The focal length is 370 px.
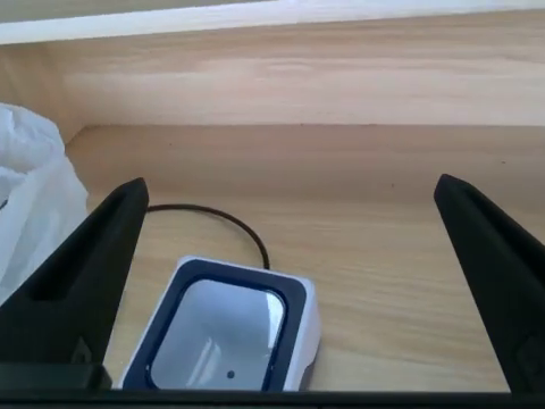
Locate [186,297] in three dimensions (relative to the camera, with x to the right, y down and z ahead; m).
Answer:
(-0.053, 0.057, 0.226)

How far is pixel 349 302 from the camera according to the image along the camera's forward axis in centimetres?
29.2

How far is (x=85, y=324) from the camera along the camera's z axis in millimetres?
78

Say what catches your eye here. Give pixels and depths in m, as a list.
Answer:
- scanner (228, 330): 0.213 m

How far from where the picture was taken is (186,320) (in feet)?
0.71

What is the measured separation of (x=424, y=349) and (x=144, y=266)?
24.1cm

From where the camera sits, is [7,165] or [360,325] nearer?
[360,325]

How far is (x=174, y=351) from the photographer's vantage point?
0.21 meters

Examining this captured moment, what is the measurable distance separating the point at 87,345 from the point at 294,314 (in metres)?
0.15

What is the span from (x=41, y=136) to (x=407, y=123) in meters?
0.40

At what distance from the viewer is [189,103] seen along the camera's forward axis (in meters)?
0.47

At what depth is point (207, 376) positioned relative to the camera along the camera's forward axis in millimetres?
198

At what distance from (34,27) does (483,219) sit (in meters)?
0.36

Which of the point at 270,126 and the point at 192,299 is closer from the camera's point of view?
the point at 192,299

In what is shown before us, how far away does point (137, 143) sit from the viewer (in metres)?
0.49

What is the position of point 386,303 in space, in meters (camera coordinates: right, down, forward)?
(0.089, 0.078, 0.289)

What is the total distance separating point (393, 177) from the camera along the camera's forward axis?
0.40m
